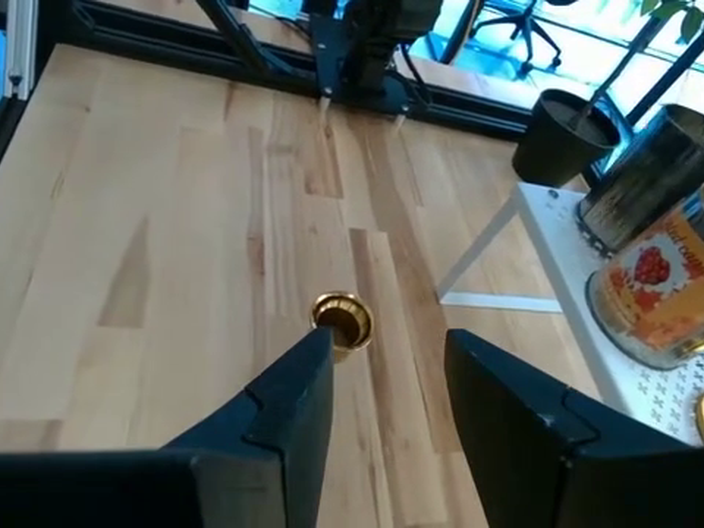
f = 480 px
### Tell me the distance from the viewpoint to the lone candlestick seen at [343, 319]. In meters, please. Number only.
0.238

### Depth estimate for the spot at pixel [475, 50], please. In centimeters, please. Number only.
306.3

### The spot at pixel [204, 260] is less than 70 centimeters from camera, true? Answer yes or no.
yes

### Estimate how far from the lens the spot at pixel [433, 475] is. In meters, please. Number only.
0.364

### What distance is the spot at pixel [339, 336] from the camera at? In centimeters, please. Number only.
23.4

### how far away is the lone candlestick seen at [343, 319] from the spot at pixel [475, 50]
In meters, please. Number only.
3.258

